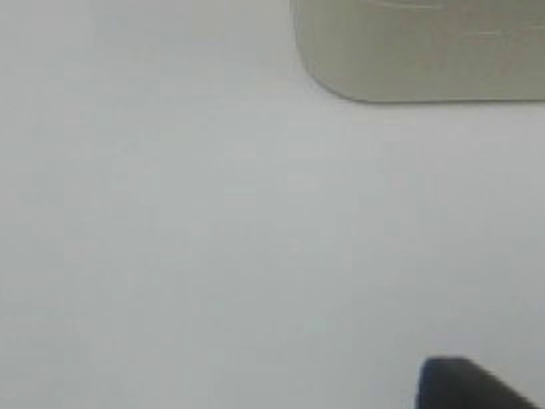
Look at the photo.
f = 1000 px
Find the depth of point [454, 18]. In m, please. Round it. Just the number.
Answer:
0.37
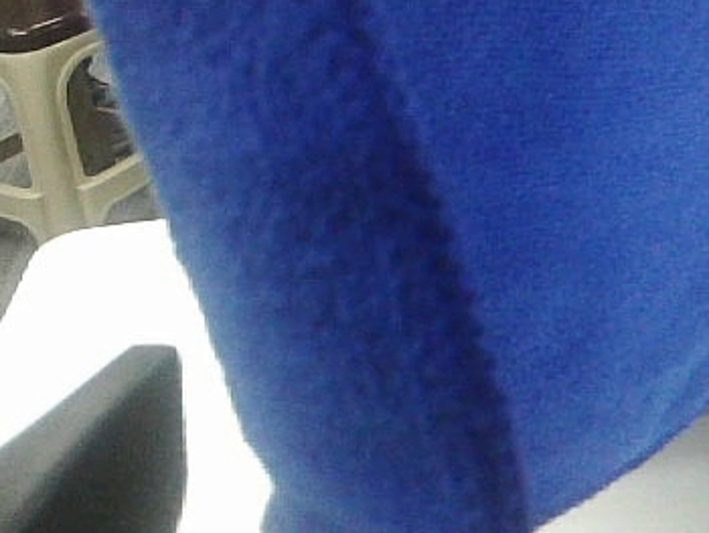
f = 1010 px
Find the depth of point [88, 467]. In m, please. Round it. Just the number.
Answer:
0.10
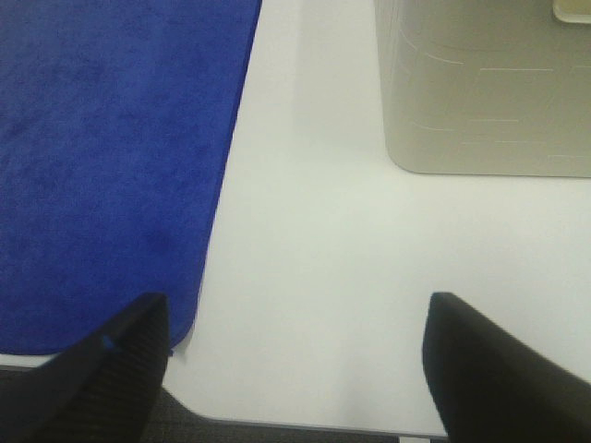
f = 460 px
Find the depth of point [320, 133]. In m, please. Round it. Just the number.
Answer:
0.44
